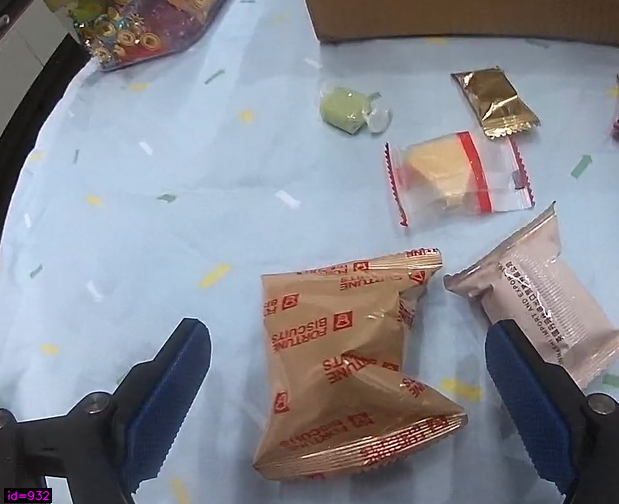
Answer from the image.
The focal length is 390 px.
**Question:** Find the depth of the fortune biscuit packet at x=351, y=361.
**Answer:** 10.4 cm

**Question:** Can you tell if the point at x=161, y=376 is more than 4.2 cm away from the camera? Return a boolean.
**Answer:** True

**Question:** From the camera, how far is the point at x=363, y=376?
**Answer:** 10.3 cm

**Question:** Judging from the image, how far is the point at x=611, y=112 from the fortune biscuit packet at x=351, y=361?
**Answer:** 18.2 cm

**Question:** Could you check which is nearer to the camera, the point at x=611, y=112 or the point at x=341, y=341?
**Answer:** The point at x=341, y=341

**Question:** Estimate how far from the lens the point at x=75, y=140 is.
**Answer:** 25.4 cm

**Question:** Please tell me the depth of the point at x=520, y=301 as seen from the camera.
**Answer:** 11.0 cm

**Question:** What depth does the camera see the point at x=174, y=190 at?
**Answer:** 20.1 cm

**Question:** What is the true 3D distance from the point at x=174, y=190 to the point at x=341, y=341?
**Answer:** 13.5 cm

